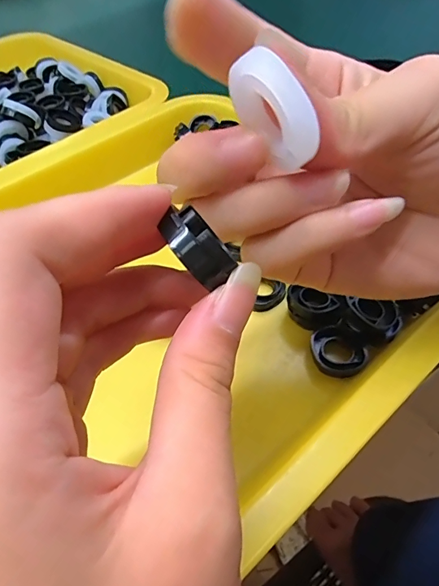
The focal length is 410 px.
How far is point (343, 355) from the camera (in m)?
0.19
